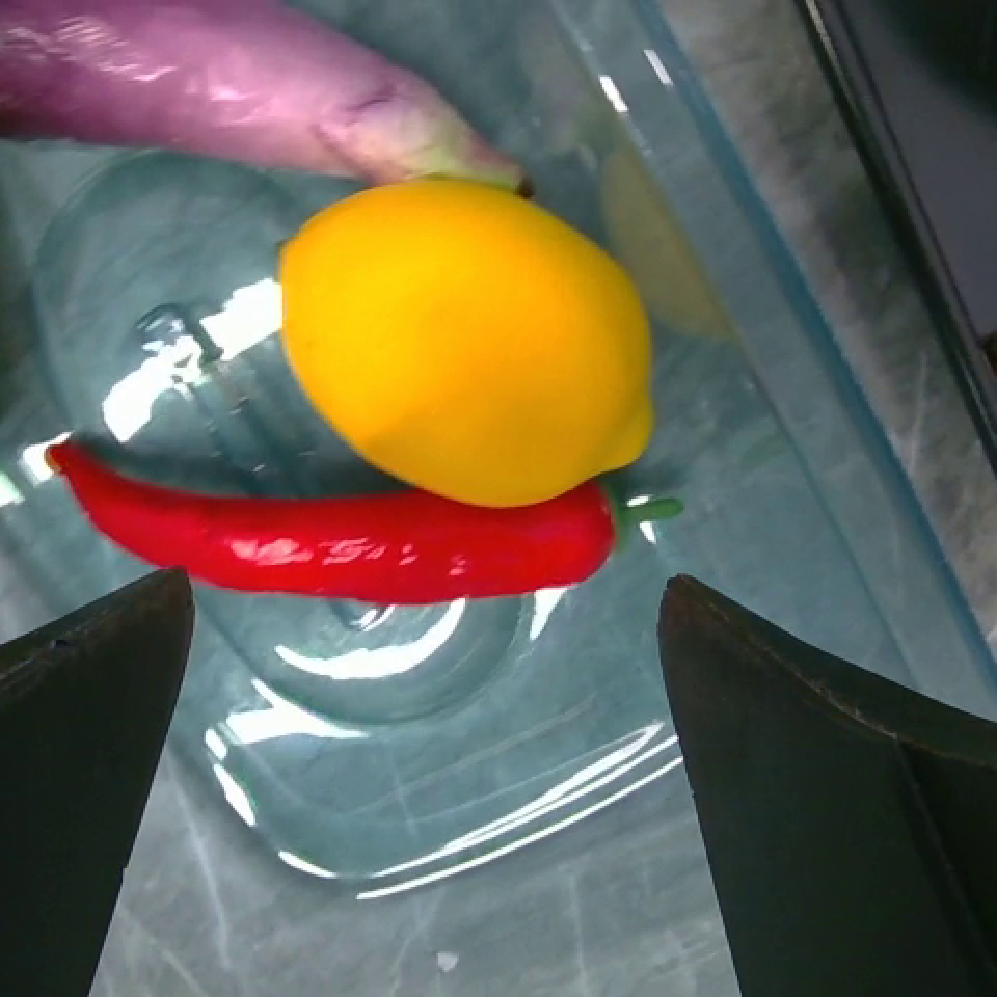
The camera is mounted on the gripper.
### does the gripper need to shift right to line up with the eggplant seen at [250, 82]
no

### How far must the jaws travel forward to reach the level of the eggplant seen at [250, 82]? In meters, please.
0.097 meters

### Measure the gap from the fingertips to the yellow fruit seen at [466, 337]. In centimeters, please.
5.1 centimeters

